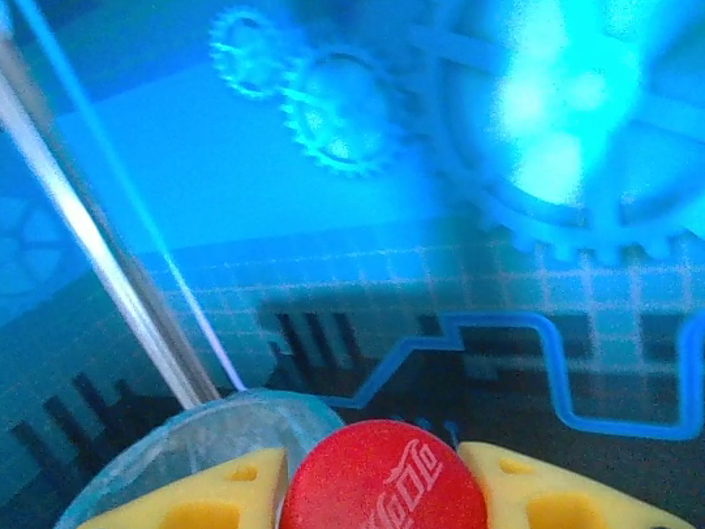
Estimate the camera's range to the spot at (17, 309). Approximately 24.3 inches
Quick one: the spot at (450, 352) or the spot at (172, 263), which is farther out from the camera? The spot at (172, 263)
Which one is deeper in the image, the spot at (25, 309) or the spot at (175, 313)? The spot at (175, 313)
camera to the spot at (291, 248) distance pls Approximately 22.8 inches
please estimate depth for the spot at (692, 408) Approximately 17.8 inches
